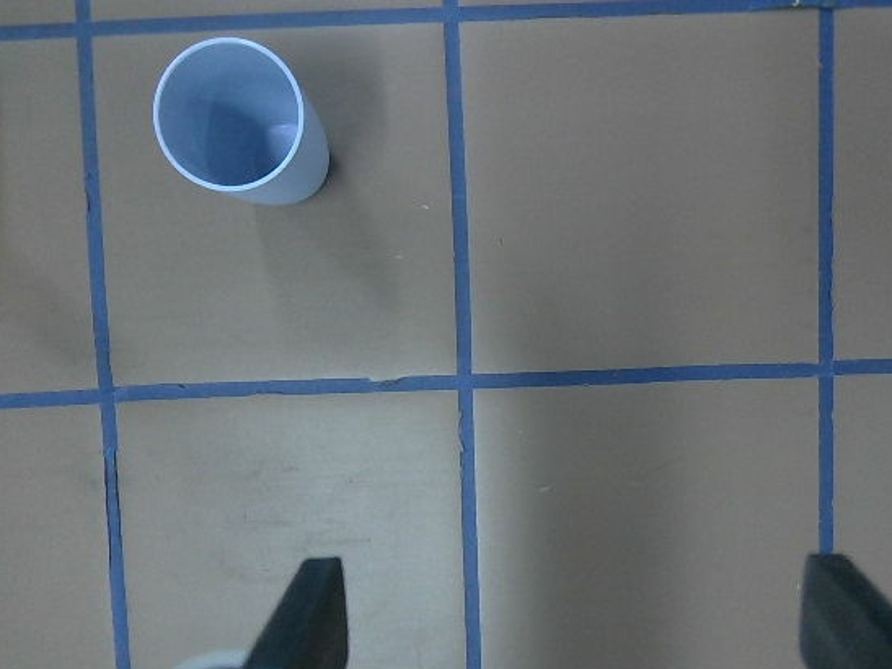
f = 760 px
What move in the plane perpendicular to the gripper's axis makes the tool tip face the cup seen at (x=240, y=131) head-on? left: 193 mm and up: 131 mm
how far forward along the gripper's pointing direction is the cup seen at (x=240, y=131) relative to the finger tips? 349 mm
